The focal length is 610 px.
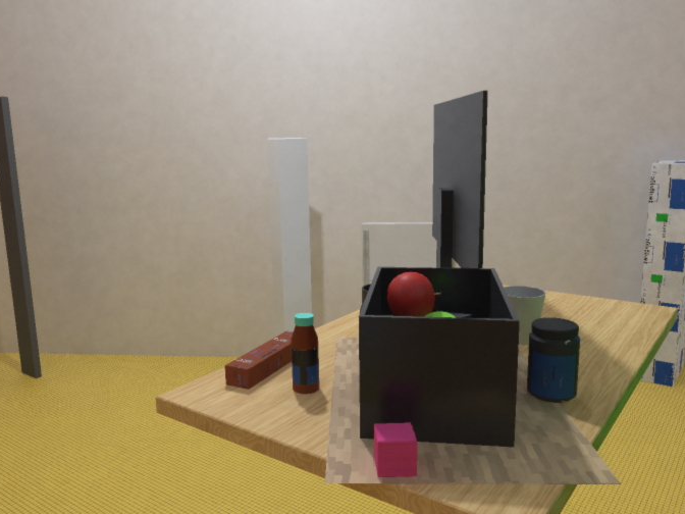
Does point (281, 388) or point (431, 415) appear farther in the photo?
point (281, 388)

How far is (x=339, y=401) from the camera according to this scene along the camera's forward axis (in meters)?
0.94

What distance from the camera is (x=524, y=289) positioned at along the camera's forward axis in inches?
48.15

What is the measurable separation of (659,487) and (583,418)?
162.4 centimetres

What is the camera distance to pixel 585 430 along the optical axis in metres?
0.84

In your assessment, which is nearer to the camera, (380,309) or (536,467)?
(536,467)

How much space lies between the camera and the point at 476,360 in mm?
782

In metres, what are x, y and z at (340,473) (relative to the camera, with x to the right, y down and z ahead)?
(-0.002, 0.261, 0.740)

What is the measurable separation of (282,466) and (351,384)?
148.8 cm

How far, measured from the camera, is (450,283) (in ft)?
3.49

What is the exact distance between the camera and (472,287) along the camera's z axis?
1.06 metres

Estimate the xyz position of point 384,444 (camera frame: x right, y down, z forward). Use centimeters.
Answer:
(5.0, 21.9, 72.1)

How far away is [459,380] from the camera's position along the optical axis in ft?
2.59

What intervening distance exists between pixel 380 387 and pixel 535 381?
272 mm

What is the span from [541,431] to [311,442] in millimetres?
312

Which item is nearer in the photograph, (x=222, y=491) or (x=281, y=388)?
(x=281, y=388)

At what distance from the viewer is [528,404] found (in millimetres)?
922
